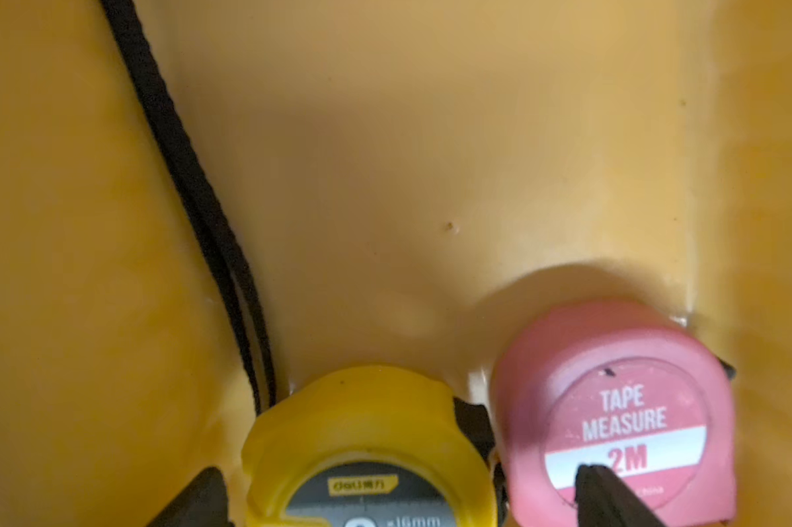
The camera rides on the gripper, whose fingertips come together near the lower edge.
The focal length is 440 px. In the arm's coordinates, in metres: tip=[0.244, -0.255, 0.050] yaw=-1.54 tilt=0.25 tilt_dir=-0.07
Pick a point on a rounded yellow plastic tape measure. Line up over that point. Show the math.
Rounded yellow plastic tape measure: at (371, 520)
Spot straight below the gripper: (397, 489)
Gap right in the image ≈ -0.006 m
Gap up in the image ≈ -0.007 m
Image right, in the arm's axes = (cos(yaw), sin(yaw)) = (cos(-1.54), sin(-1.54)) = (0.031, -1.000)
Image up, in the arm's axes = (-sin(yaw), cos(yaw)) = (1.000, 0.031)
Move = gap right × image right + gap up × image up = -0.006 × (0.031, -1.000) + (-0.007) × (1.000, 0.031) = (-0.007, 0.006) m
New position = tip + move = (0.244, -0.255) + (-0.007, 0.006) = (0.237, -0.249) m
Distance to move = √((-0.007)² + 0.006²) = 0.009 m
Lined up before moving (within 0.02 m)? 0.009 < 0.02, so yes
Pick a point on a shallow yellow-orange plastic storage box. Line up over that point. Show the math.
Shallow yellow-orange plastic storage box: at (529, 85)
Spot straight below the gripper: (397, 489)
Gap right in the image ≈ 0.035 m
Gap up in the image ≈ 0.082 m
Image right, in the arm's axes = (cos(yaw), sin(yaw)) = (cos(-1.54), sin(-1.54)) = (0.031, -1.000)
Image up, in the arm's axes = (-sin(yaw), cos(yaw)) = (1.000, 0.031)
Move = gap right × image right + gap up × image up = 0.035 × (0.031, -1.000) + 0.082 × (1.000, 0.031) = (0.083, -0.032) m
New position = tip + move = (0.244, -0.255) + (0.083, -0.032) = (0.327, -0.287) m
Distance to move = √(0.083² + (-0.032)²) = 0.089 m
Lined up before moving (within 0.02 m)? 0.089 ≥ 0.02, so no
